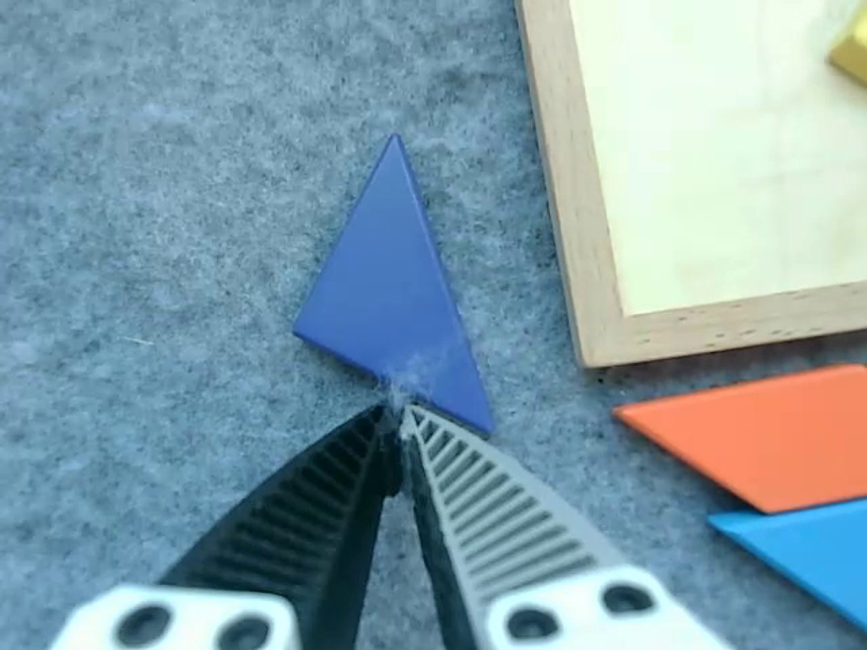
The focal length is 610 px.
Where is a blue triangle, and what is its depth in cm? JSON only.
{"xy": [381, 310], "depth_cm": 12.2}
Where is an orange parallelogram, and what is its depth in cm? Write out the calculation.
Location: (780, 440)
Endpoints: (740, 385), (763, 511)
Span in the image = √((763 - 740)² + (511 - 385)²) = 128 px
Physical span ≈ 2.3 cm
Depth = focal length · physical span / span in the image = 610 · 2.3 / 128 = 11.0 cm
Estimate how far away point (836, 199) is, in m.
0.12
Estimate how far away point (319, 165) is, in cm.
13.3
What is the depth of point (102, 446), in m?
0.13
